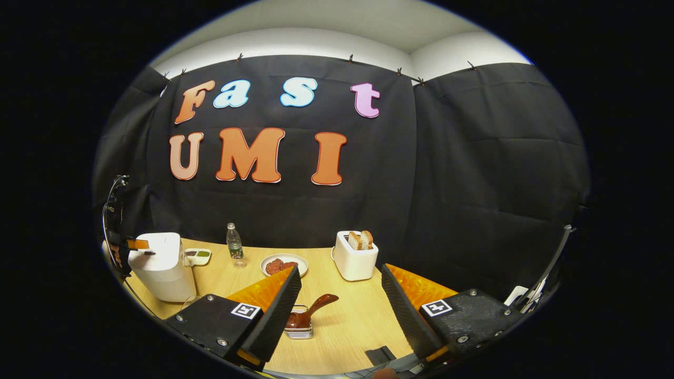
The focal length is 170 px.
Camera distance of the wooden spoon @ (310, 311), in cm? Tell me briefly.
Looking through the camera, the wooden spoon @ (310, 311) is about 25.7 centimetres away.
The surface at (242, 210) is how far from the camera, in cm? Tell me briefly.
The camera is separated from the surface at (242, 210) by 74.9 centimetres.
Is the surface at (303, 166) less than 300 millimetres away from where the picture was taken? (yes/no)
no
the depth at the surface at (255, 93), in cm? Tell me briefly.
From where the picture was taken, the surface at (255, 93) is about 65.7 centimetres away.
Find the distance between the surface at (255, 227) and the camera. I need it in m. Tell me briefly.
The camera is separated from the surface at (255, 227) by 0.776 metres.
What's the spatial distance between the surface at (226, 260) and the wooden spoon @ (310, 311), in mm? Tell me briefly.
The Euclidean distance from the surface at (226, 260) to the wooden spoon @ (310, 311) measures 547 millimetres.
